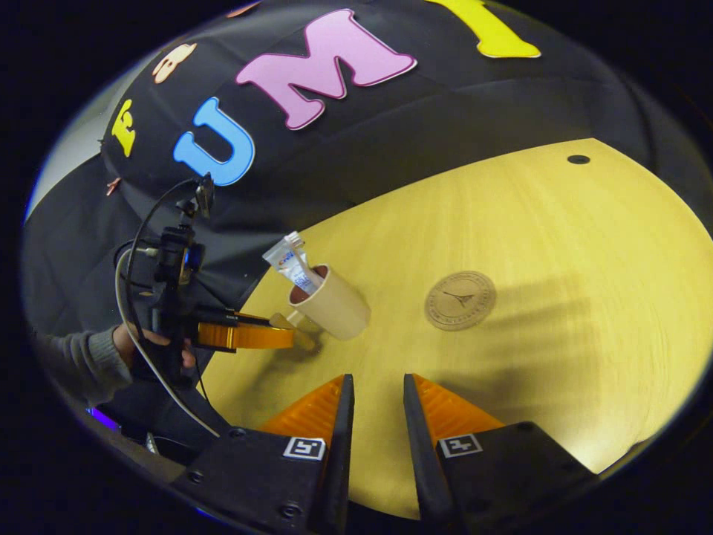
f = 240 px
<question>Need depth of the surface at [525, 341] from the camera. I need it in centimeters. No need to be exact. Don't use digits.</question>
<answer>Seventeen centimetres</answer>
<question>Need depth of the surface at [509, 214] from the camera. I need it in centimeters. No need to be exact. Don't use digits.</question>
<answer>Thirty centimetres</answer>
<question>Need depth of the surface at [189, 187] from the camera. I need it in centimeters. No need to be exact. Don't use digits.</question>
<answer>Sixty-eight centimetres</answer>
<question>Need depth of the surface at [378, 291] from the camera. I need it in centimeters. No need to be exact. Don't use digits.</question>
<answer>Thirty-six centimetres</answer>
<question>Need depth of the surface at [280, 120] from the camera. I need it in centimeters. No need to be exact. Don't use digits.</question>
<answer>Forty-nine centimetres</answer>
<question>Need depth of the surface at [265, 358] from the camera. I need it in centimeters. No need to be exact. Don't use digits.</question>
<answer>Forty-two centimetres</answer>
